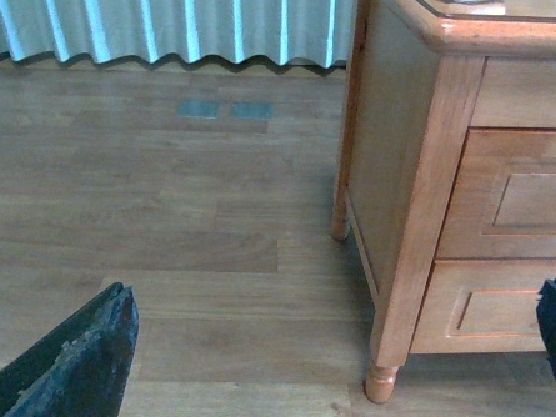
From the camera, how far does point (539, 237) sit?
0.507m

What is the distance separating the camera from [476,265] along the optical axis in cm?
52.4

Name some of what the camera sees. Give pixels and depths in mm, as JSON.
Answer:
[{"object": "cabinet", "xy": [411, 84], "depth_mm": 472}]

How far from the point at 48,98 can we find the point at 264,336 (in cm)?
118.2

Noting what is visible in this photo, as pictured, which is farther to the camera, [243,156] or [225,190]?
[243,156]

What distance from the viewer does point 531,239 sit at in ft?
1.662

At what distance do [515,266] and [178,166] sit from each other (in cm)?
86.4

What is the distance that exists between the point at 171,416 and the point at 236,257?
33.7cm

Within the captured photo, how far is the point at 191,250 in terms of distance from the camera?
0.950 m

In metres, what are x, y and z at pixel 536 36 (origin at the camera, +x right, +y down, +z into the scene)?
(0.197, -0.131, 0.372)

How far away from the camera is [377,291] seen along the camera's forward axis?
646 millimetres

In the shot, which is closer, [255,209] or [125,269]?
[125,269]

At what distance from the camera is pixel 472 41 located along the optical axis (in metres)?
0.372

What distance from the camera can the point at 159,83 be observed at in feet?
5.536

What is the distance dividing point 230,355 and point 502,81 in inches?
21.02

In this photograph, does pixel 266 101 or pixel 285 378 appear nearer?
pixel 285 378

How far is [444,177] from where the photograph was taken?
45.7 cm

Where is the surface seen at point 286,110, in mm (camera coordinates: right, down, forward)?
(27, -300, 1523)
